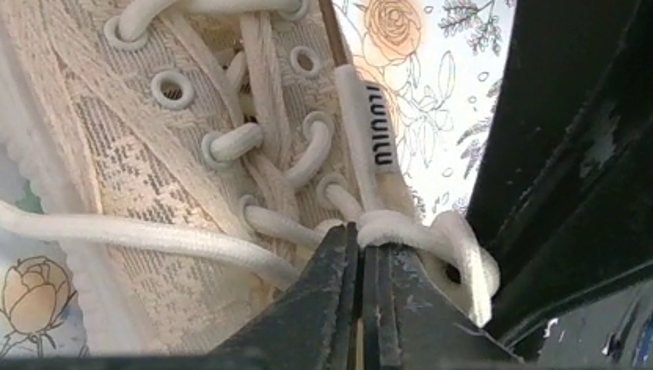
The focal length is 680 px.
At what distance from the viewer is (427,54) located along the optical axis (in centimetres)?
26.2

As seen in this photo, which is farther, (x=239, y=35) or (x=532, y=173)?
(x=239, y=35)

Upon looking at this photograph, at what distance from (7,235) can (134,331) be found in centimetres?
5.9

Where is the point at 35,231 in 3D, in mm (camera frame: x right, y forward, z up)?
(-59, 143, -9)

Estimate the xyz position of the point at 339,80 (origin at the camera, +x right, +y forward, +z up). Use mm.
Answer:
(4, 166, 26)

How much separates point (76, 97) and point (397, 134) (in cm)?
13.5

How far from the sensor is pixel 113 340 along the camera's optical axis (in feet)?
0.482

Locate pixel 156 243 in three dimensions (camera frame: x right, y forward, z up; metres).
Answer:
(-0.032, 0.130, -0.011)

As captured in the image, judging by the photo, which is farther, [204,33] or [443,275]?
[204,33]

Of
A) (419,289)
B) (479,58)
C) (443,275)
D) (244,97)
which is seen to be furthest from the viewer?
(479,58)

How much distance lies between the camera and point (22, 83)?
0.140 m

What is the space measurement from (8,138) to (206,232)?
0.184 ft

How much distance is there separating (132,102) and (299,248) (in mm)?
46

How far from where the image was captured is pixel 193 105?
143mm

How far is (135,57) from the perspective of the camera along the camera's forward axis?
142 mm

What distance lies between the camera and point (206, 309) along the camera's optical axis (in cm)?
13.2

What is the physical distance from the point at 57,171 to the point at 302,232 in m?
0.052

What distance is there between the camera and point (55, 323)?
181mm

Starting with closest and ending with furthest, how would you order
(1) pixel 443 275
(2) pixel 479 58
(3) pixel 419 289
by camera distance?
(3) pixel 419 289 → (1) pixel 443 275 → (2) pixel 479 58

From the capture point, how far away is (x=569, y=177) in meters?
0.111

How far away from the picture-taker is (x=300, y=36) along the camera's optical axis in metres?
0.165

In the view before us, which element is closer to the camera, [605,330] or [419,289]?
[419,289]

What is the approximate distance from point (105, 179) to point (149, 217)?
0.039 feet
